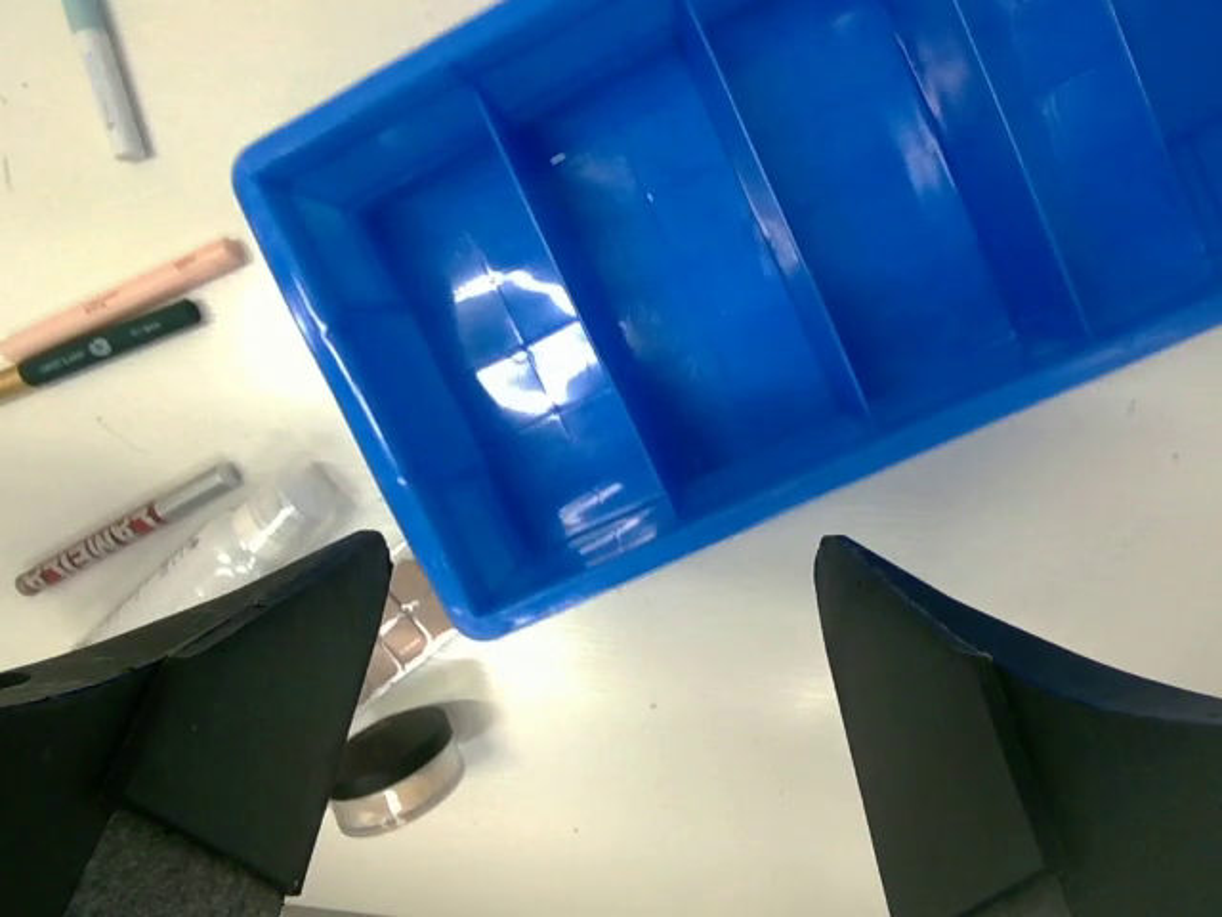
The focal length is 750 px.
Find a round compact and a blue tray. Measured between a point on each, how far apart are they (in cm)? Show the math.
Round compact: at (401, 765), depth ≈ 33.1 cm
Blue tray: at (638, 272), depth ≈ 33.4 cm
Gap across the image ≈ 24.3 cm
Depth gap = 33.4 - 33.1 = 0.3 cm
Total distance = √(gap across the image² + depth gap²) = √(24.3² + 0.3²) = 24.3 cm
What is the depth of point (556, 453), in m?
0.35
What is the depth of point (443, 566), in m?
0.28
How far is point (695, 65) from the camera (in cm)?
30.8
